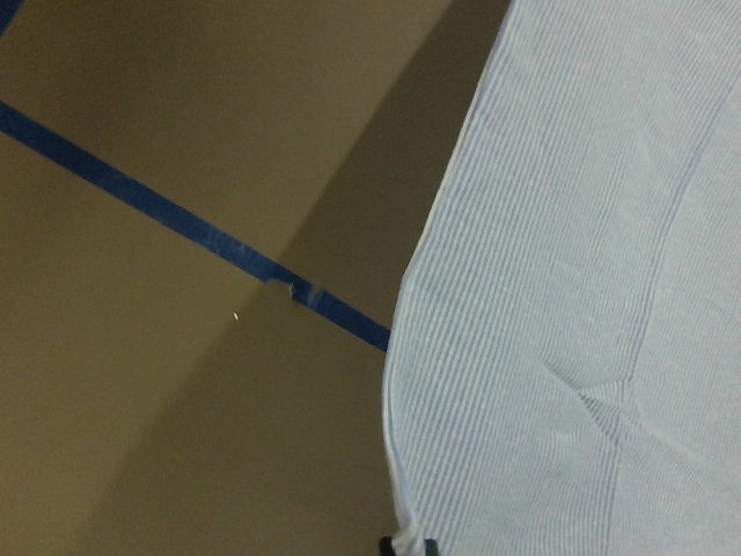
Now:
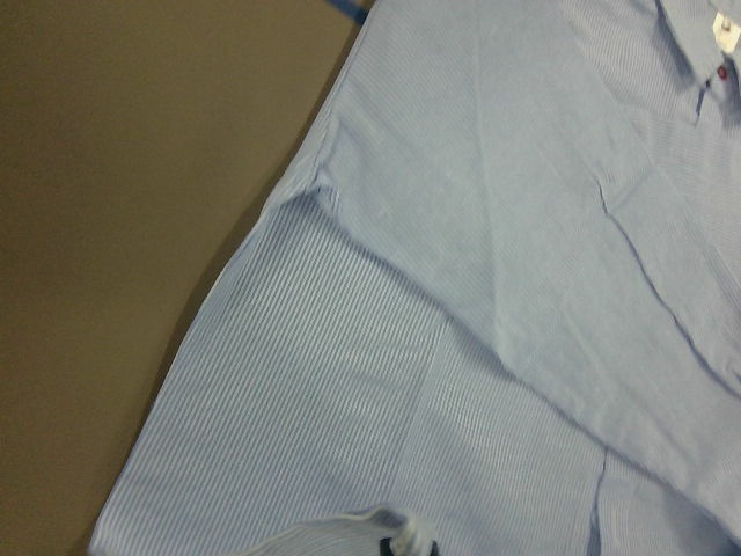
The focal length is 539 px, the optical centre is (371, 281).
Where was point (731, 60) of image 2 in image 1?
out of view
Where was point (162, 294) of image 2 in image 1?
out of view
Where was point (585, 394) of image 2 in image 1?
out of view
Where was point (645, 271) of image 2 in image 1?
out of view
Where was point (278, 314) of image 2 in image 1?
out of view
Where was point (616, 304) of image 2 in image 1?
out of view
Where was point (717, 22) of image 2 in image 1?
out of view
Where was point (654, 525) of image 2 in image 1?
out of view
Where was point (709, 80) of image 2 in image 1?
out of view
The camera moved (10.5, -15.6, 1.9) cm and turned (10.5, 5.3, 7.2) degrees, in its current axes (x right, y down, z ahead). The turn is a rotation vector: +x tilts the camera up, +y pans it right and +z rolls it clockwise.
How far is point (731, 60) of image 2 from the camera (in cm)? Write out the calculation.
Match in image 1: out of view, so can't triangulate
Depth ≈ 41.0 cm
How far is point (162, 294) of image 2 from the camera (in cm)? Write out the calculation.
Match in image 1: out of view, so can't triangulate
Depth ≈ 26.4 cm
